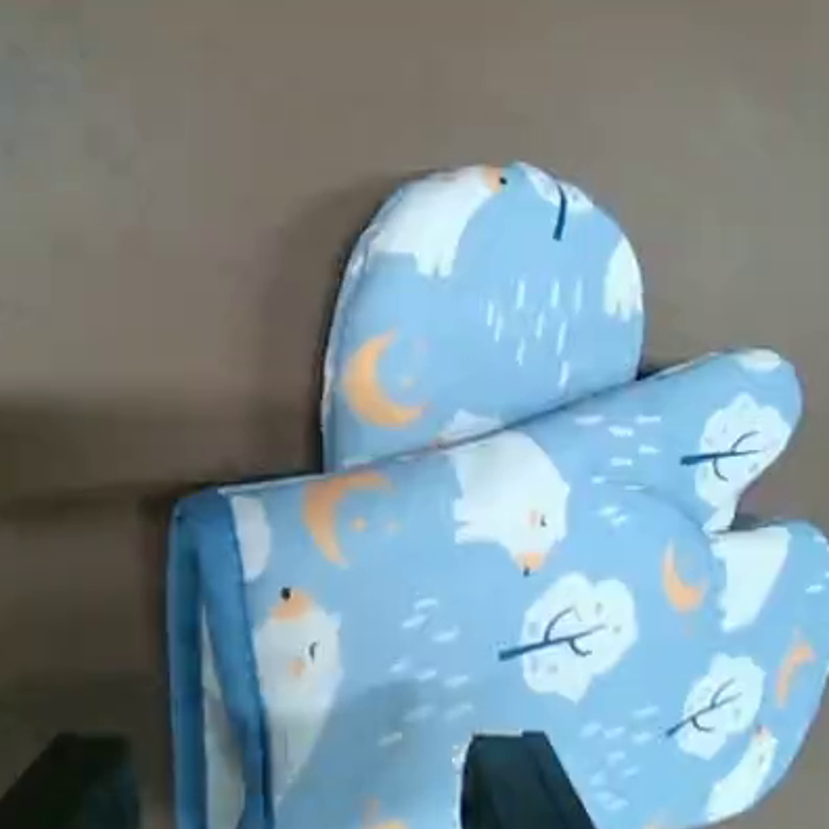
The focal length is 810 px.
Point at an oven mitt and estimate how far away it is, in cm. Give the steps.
Pixel: (488, 300)
Endpoints: (432, 177), (497, 426)
Size in pixels = √((497 - 432)² + (426 - 177)²) = 257 px
True size ≈ 6.8 cm
Distance from the camera = focal length · true size / size in pixels = 810 · 6.8 / 257 = 21.4 cm
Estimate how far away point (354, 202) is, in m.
0.217
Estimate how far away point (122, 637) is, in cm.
21.2
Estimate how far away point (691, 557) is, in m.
0.254
